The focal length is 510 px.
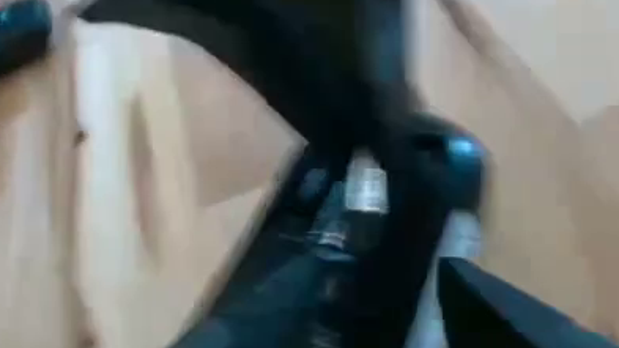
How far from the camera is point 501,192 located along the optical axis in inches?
6.67

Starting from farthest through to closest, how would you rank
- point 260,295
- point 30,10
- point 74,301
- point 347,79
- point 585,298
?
point 30,10, point 74,301, point 585,298, point 347,79, point 260,295

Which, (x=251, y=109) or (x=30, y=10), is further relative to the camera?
(x=30, y=10)

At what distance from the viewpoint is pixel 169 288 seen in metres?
0.188

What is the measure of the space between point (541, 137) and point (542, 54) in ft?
0.141

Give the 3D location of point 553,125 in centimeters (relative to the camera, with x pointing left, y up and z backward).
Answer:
(-8.8, 1.8, -17.9)

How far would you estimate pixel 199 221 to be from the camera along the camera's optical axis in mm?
204

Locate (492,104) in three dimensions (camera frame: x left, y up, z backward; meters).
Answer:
(-0.070, 0.027, -0.194)

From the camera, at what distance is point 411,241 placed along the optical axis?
0.445 feet

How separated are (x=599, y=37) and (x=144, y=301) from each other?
7.97 inches

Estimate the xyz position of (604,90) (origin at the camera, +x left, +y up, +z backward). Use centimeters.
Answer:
(-10.8, 3.1, -18.2)

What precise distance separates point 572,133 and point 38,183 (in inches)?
9.26

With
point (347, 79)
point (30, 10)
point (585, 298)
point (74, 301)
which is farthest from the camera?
point (30, 10)

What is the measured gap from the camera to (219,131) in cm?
23.2

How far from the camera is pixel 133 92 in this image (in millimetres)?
271

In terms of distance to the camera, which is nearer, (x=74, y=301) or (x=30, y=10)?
(x=74, y=301)

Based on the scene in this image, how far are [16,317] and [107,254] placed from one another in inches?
1.65

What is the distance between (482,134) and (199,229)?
0.114 metres

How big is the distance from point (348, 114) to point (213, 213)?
0.100m

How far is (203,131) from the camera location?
9.26 inches

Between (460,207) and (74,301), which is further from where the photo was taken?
(74,301)

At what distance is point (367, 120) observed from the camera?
0.400 ft

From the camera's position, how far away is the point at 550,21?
0.690 feet
